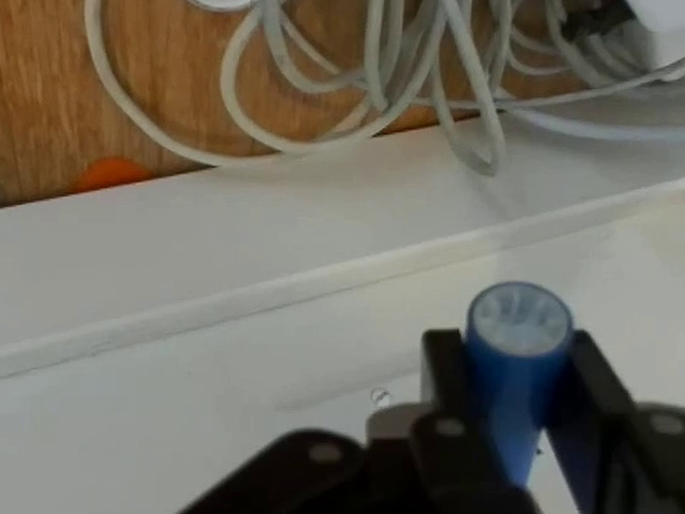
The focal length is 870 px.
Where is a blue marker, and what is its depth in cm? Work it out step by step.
Pixel: (516, 315)
Edges: (471, 370), (553, 390)
Apparent span = √((553 - 471)² + (390 - 370)²) = 84 px
Real span ≈ 1.5 cm
Depth = focal length × real span / apparent span = 870 × 1.5 / 84 = 15.5 cm
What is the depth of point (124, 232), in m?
0.298
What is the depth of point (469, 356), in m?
0.156
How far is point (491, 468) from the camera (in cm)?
11.8
